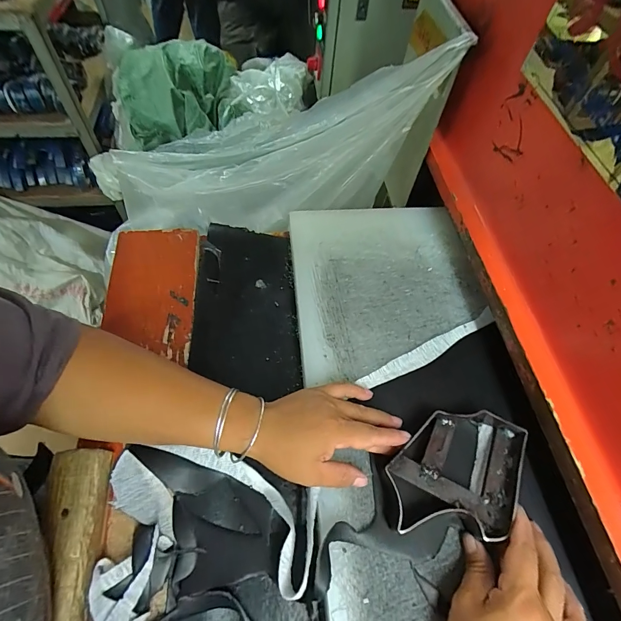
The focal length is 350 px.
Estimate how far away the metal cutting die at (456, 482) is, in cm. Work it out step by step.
Edges: (385, 471), (522, 471)
Real span ≈ 13.3 cm
Span in the image = 522 - 385 = 137 px
Distance from the camera = focal length × real span / span in the image = 350 × 13.3 / 137 = 34.0 cm
